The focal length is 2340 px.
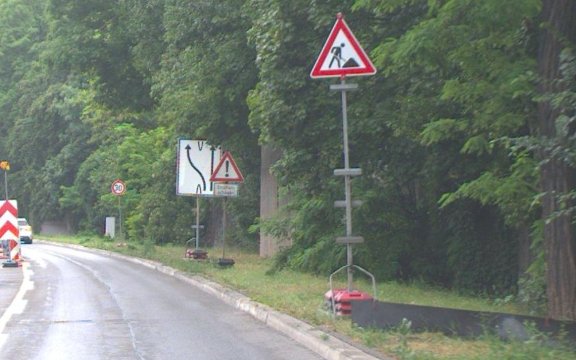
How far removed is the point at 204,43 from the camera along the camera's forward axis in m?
73.2

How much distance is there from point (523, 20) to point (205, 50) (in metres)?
40.0

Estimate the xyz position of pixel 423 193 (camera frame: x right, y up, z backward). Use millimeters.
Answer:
(2624, -263, -45587)

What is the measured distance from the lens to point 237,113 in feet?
210

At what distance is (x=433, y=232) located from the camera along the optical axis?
4680 centimetres

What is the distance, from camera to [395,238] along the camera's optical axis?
45.4 meters

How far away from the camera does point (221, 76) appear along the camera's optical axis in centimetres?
6481

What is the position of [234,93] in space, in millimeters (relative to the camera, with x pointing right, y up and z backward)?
(-1466, 2338, -64152)

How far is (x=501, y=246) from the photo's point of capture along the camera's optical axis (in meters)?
44.6

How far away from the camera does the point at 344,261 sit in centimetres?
4634

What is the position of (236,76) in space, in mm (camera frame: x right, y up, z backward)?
(-1419, 2816, -64673)

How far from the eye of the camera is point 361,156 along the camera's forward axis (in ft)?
128

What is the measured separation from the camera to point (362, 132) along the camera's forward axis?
38.7 m

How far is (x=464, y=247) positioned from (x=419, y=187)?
156 cm
